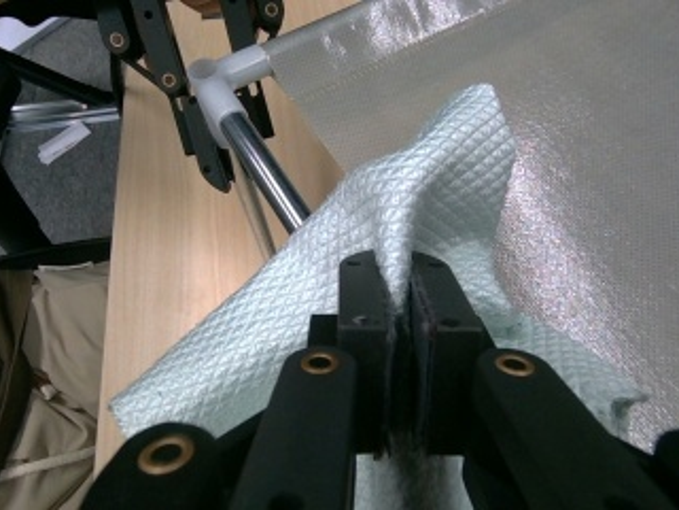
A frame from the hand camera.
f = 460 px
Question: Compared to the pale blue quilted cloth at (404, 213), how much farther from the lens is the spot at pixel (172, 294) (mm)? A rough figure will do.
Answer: approx. 238 mm

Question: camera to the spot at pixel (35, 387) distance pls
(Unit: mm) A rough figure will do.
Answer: approx. 396 mm

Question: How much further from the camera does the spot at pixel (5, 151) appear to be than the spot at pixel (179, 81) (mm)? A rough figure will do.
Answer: approx. 1038 mm

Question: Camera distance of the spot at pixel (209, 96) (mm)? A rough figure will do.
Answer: approx. 162 mm

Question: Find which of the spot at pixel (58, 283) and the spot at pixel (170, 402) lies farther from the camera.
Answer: the spot at pixel (58, 283)

